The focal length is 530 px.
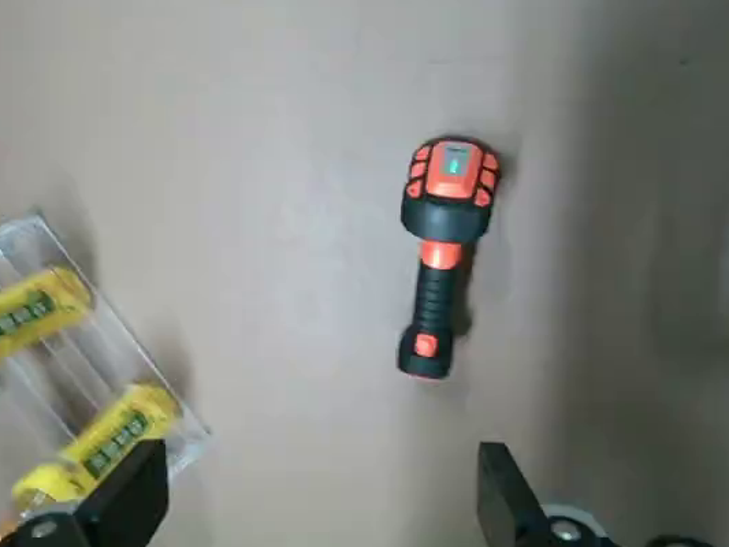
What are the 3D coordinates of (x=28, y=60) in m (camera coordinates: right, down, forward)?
(-0.329, -0.208, 0.509)

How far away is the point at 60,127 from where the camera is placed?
20.64 inches

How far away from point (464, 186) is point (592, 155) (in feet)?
0.422

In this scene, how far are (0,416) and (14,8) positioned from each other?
0.484 metres

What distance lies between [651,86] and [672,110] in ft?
0.081

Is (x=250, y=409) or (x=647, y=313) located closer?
(x=647, y=313)

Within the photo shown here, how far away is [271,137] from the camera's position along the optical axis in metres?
0.487

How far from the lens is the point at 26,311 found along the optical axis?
1.640ft

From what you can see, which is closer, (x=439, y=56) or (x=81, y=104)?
(x=439, y=56)

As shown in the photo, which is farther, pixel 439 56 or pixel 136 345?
pixel 136 345

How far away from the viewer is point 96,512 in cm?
11.3

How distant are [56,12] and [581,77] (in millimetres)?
475

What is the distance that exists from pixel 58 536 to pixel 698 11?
1.619 ft

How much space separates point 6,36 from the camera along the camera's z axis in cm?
50.6

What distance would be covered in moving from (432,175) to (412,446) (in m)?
0.302

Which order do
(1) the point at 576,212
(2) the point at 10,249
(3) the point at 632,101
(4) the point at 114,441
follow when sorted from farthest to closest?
(2) the point at 10,249
(4) the point at 114,441
(1) the point at 576,212
(3) the point at 632,101

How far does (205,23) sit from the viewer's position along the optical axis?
18.39 inches

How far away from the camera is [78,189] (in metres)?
0.542

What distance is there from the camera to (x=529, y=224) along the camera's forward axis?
468mm

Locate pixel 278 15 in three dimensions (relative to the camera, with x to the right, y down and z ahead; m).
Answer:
(-0.074, -0.221, 0.453)

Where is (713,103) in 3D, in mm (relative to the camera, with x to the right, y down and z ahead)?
(270, -132, 413)

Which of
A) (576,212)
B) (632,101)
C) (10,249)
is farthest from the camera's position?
(10,249)

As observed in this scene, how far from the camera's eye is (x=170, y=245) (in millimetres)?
542
